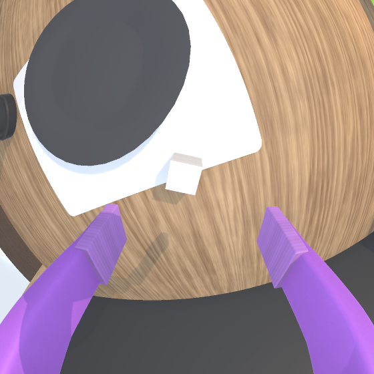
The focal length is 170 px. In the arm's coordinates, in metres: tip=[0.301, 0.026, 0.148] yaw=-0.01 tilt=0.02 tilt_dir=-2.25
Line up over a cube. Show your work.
Cube: pixel (183, 173)
Going straight down, the gripper lands at: (193, 171)
Error right in the image: about -0.010 m
Error up in the image: about -0.003 m
Image right, in the arm's axes = (cos(yaw), sin(yaw)) = (cos(-0.01), sin(-0.01)) = (1.000, -0.010)
Image up, in the arm's axes = (-sin(yaw), cos(yaw)) = (0.010, 1.000)
Move = error right * image right + error up * image up = -0.010 * (1.000, -0.010) + (-0.003) * (0.010, 1.000) = (-0.010, -0.003) m
Goal = tip + move = (0.301, 0.026) + (-0.010, -0.003) = (0.291, 0.023) m
Distance to move = sqrt((-0.010)^2 + (-0.003)^2) = 0.010 m
Lined up before the move (within 0.02 m)? 0.010 < 0.02, so yes
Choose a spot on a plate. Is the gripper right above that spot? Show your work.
Plate: pixel (105, 77)
Going straight down, the gripper lands at: (193, 171)
Error right in the image: about -0.101 m
Error up in the image: about 0.107 m
Image right, in the arm's axes = (cos(yaw), sin(yaw)) = (cos(-0.01), sin(-0.01)) = (1.000, -0.010)
Image up, in the arm's axes = (-sin(yaw), cos(yaw)) = (0.010, 1.000)
Move = error right * image right + error up * image up = -0.101 * (1.000, -0.010) + 0.107 * (0.010, 1.000) = (-0.100, 0.108) m
Goal = tip + move = (0.301, 0.026) + (-0.100, 0.108) = (0.201, 0.134) m
Distance to move = sqrt((-0.100)^2 + 0.108^2) = 0.147 m
Lined up (within 0.02 m)? 0.147 >= 0.02, so no
